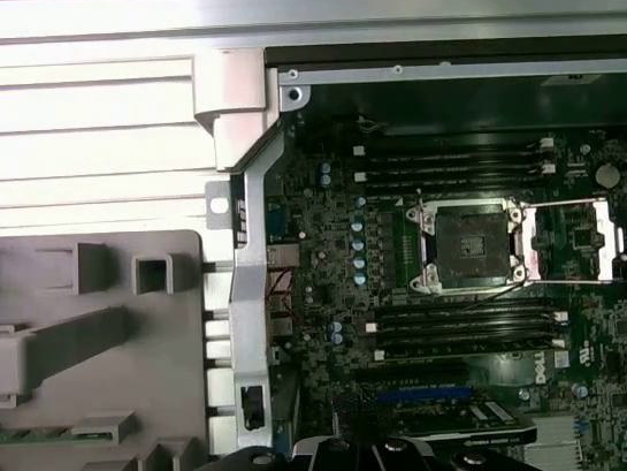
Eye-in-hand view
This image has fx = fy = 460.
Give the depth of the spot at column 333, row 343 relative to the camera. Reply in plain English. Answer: 35.7 cm.
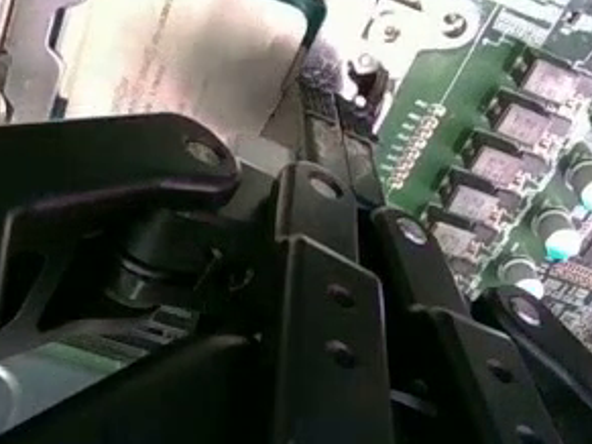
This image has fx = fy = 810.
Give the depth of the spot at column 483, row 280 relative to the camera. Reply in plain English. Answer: 19.6 cm.
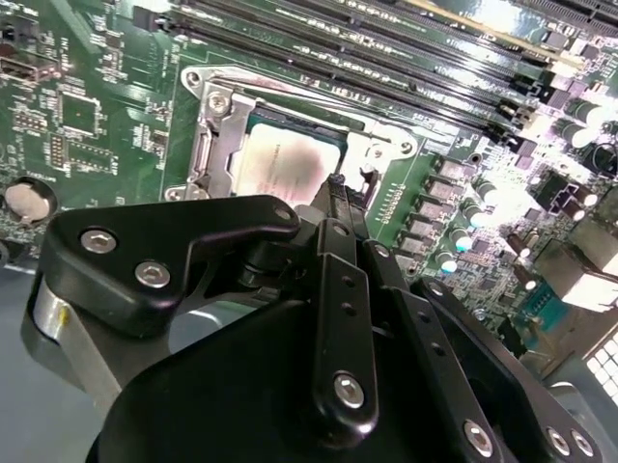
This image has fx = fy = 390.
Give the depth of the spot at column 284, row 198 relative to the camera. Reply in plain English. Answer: 17.3 cm.
